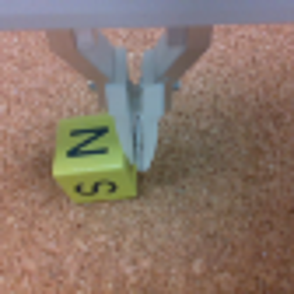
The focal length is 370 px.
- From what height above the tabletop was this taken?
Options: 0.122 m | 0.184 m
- 0.184 m
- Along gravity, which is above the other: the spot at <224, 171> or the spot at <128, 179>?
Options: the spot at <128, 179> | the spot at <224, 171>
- the spot at <128, 179>
